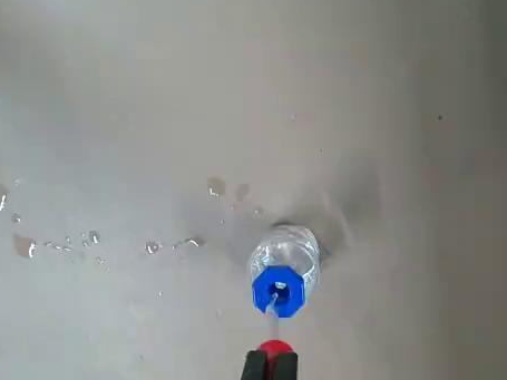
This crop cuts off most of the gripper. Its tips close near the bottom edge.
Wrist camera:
Question: From the hand camera, give the red dropper located at <272, 347>'s vertical offset from the gripper centerline.
Answer: Up: 11mm.

